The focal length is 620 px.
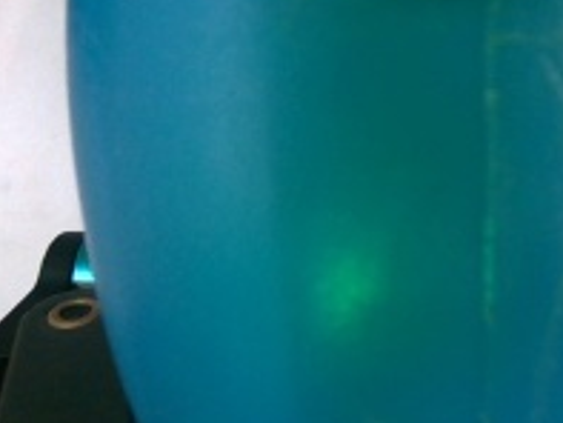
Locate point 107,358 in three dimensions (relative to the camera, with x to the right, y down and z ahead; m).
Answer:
(-0.022, 0.018, 0.081)

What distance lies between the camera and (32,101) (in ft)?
0.822

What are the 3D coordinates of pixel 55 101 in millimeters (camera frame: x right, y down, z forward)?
(-90, -44, 250)

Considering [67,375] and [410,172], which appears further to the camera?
[67,375]

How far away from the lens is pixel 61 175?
0.795 feet

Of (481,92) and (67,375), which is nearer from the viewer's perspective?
(481,92)

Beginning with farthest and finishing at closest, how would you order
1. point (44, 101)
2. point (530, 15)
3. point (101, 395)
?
point (44, 101) > point (101, 395) > point (530, 15)

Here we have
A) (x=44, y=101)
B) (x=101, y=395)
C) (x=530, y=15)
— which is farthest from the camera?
(x=44, y=101)

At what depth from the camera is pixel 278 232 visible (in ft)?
0.174

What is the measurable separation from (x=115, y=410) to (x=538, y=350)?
0.047 metres

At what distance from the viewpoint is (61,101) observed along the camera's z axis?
250 mm

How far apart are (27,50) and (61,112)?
0.033 meters

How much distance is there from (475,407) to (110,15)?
0.158 ft

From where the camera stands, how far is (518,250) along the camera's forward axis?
51 mm

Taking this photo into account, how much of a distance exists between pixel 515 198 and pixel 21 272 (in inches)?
8.56

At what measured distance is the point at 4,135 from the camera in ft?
0.812

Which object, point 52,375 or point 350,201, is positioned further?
point 52,375

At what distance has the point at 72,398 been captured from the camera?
0.245 feet

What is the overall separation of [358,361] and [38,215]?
0.208 meters

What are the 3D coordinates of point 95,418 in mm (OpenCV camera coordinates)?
(-21, 23, 72)

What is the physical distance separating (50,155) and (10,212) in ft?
0.085

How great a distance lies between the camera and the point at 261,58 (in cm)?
5.0

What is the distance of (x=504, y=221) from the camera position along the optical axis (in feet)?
0.166
